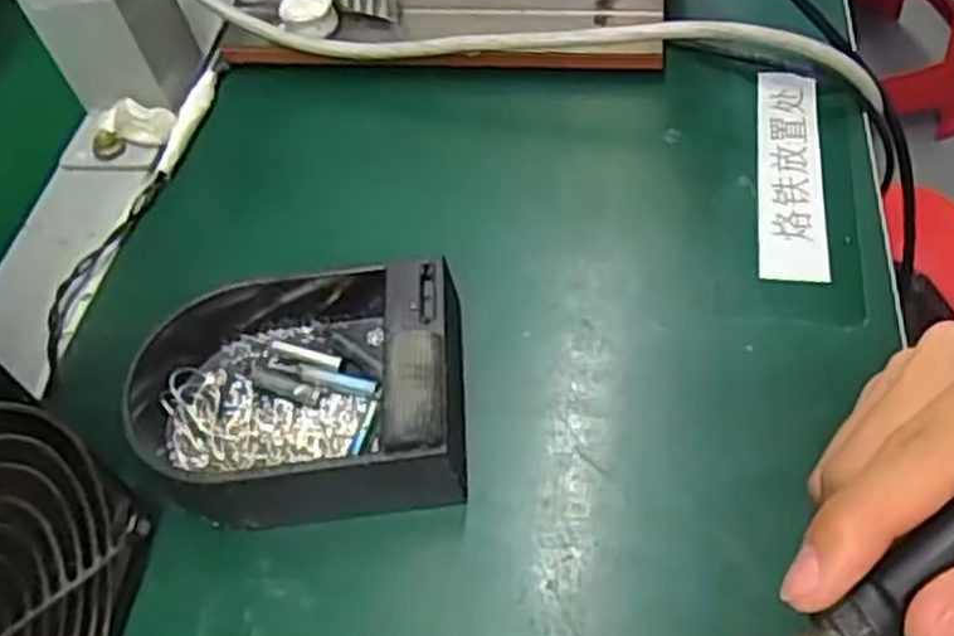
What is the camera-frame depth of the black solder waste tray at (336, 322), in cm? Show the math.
Edges: (122, 393), (464, 393)
Physical size across the line of sight ≈ 11.0 cm
Size in the image = 464 - 122 = 342 px
Focal length ≈ 930 px
Depth = focal length · physical size / size in the image = 930 · 11.0 / 342 = 29.9 cm
